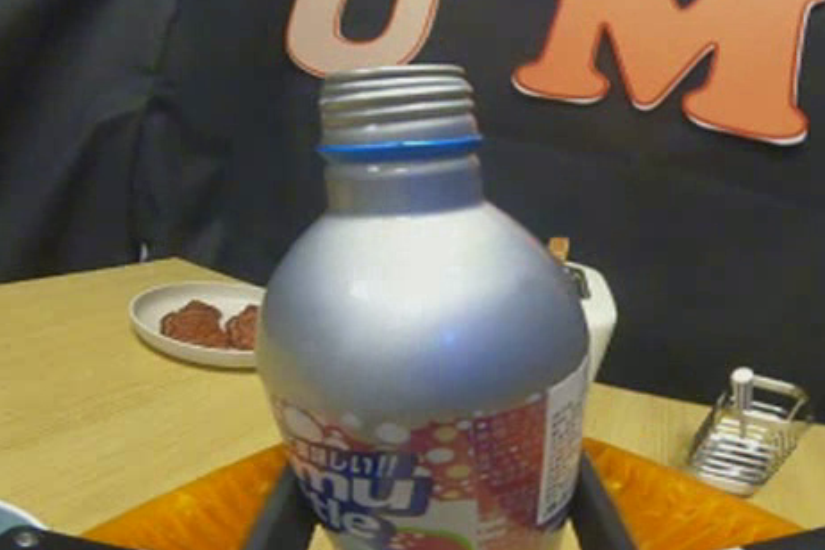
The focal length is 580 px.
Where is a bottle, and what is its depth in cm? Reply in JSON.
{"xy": [422, 324], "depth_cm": 9.4}
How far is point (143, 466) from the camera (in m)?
0.34
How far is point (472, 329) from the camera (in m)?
0.10
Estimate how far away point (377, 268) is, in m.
0.10
